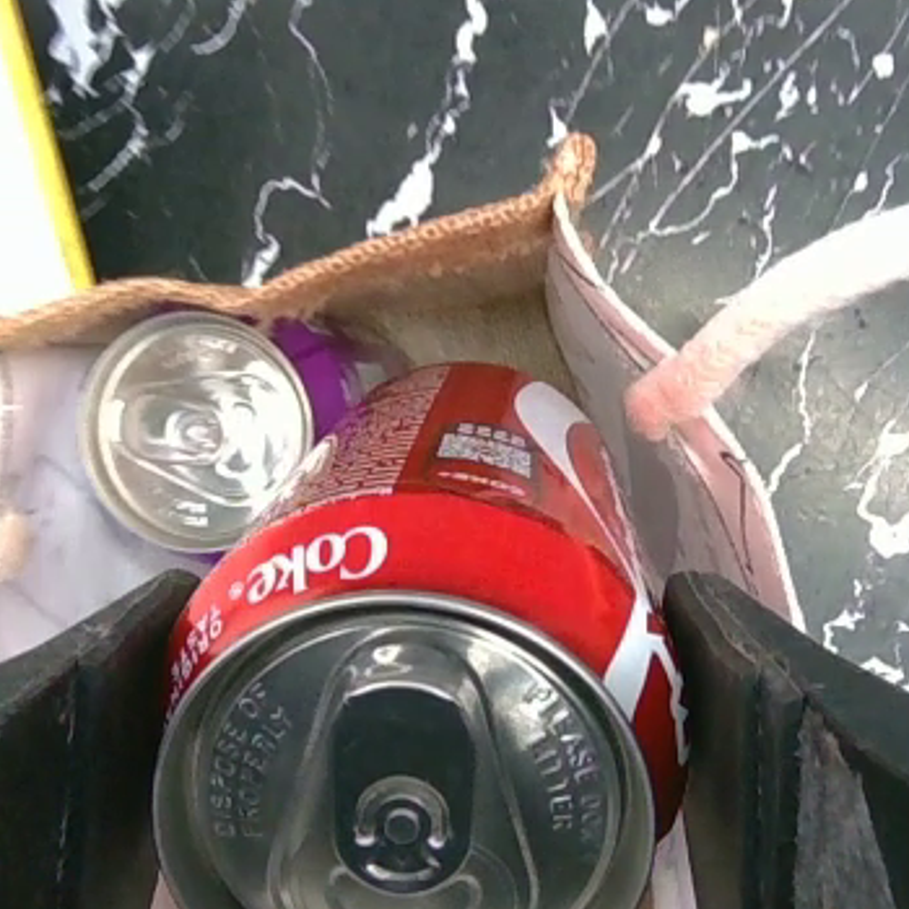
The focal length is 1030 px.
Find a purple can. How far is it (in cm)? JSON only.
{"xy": [198, 427], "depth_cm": 22.6}
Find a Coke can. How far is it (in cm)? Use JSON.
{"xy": [419, 738], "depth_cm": 10.8}
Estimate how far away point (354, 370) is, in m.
0.248
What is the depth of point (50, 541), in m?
0.247
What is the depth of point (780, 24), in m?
0.317
